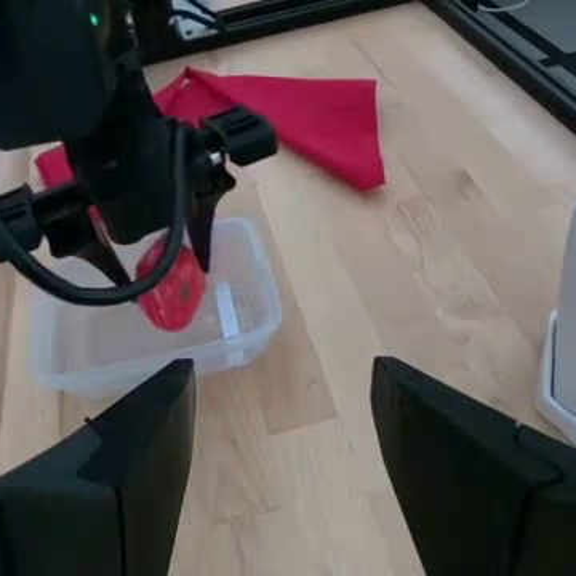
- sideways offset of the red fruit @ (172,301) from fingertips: Left 51 mm.
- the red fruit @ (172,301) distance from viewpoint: 337 mm.
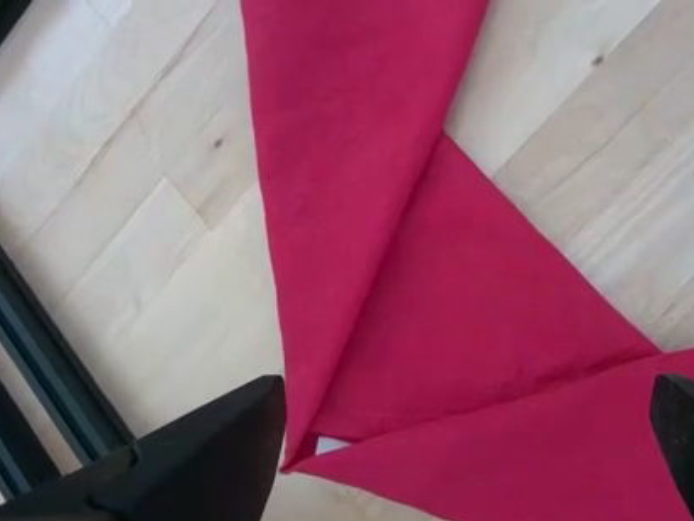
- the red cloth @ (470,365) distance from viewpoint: 247 mm.
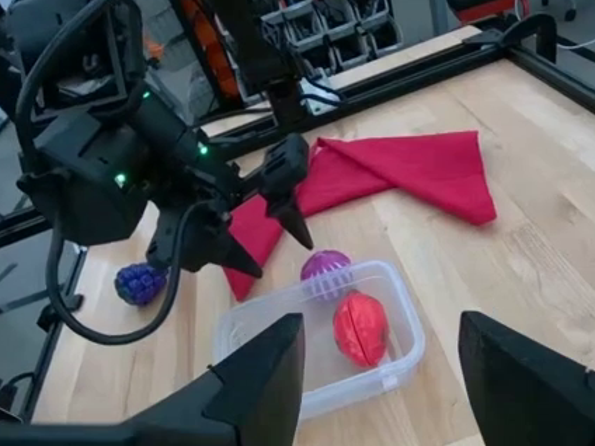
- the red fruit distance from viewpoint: 383 mm.
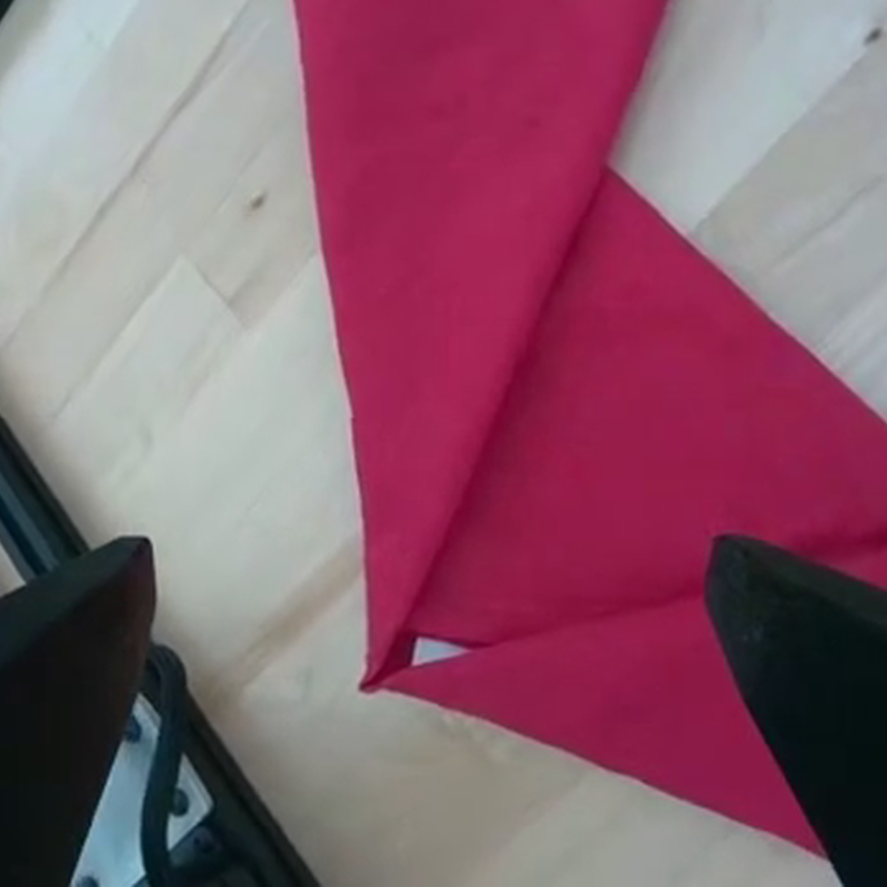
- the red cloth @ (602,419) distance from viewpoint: 244 mm.
